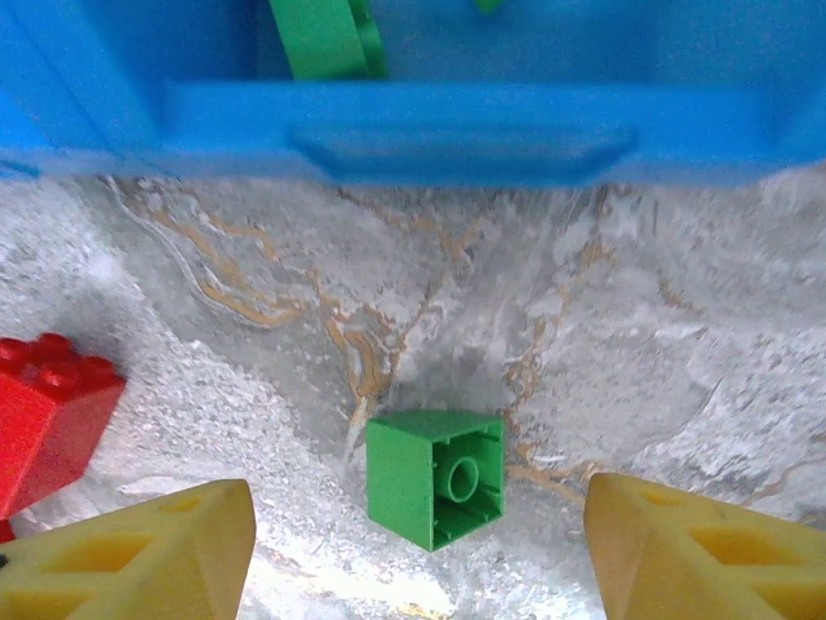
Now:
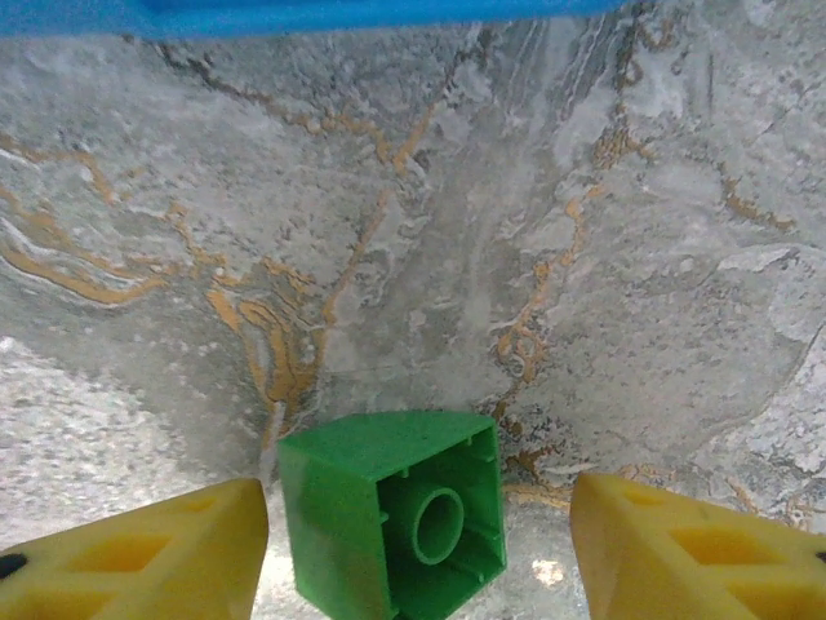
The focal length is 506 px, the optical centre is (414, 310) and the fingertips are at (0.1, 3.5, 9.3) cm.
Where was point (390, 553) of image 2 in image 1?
[434, 489]
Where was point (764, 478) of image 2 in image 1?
[680, 477]
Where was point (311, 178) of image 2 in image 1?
[399, 257]
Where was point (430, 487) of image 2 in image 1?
[460, 455]
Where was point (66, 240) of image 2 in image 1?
[242, 283]
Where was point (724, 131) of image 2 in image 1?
[663, 248]
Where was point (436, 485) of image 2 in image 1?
[464, 454]
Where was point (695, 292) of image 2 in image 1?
[638, 349]
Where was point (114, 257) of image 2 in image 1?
[270, 296]
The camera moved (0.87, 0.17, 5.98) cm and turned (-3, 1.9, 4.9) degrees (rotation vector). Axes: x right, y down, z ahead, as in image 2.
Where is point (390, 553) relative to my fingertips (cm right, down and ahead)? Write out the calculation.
Match in image 1: (434, 489)
Lens distortion: small
Without the rotation = (434, 489) rotated by (3, -1.9, -4.9) degrees = (431, 458)
Parallax in y = 458 - 553 = -95 px
Pixels from centre = 458 - 310 = 148 px
Depth = (focal length * move down - pixels from centre * move ahead) / parallax = (506 * 0.17 - 148 * 5.98) / (-95) = (86.02 - 885.04) / (-95) = -799.02 / (-95) = 8.4 cm
Right of the camera = (x - centre x) * depth / focal length = (390 - 414) * 8.4 / 506 = -0.4 cm
Down from the camera = (y - centre y) * depth / focal length = (553 - 310) * 8.4 / 506 = 4.0 cm
From the fingertips = (right, down, depth) - fingertips = (-0.4, 4.0, 8.4) - (0.1, 3.5, 9.3) = (-0.5, 0.5, -0.9) cm
Would the fingertips close on that exact spot? yes
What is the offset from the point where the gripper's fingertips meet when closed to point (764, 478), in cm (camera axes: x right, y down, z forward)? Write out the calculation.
Match in image 1: (680, 477)
Lens distortion: small
Without the rotation = (680, 477) rotated by (3, -1.9, -4.9) degrees = (667, 424)
Parallax in x = 667 - 764 = -97 px
Pixels from centre = 667 - 414 = 253 px
Depth = (focal length * move right - pixels from centre * move ahead) / parallax = (506 * 0.87 - 253 * 5.98) / (-97) = (440.22 - 1512.94) / (-97) = -1072.72 / (-97) = 11.1 cm
Right of the camera = (x - centre x) * depth / focal length = (764 - 414) * 11.1 / 506 = 7.7 cm
Down from the camera = (y - centre y) * depth / focal length = (478 - 310) * 11.1 / 506 = 3.7 cm
From the fingertips = (right, down, depth) - fingertips = (7.7, 3.7, 11.1) - (0.1, 3.5, 9.3) = (7.6, 0.2, 1.8) cm
Would the fingertips close on that exact spot? no
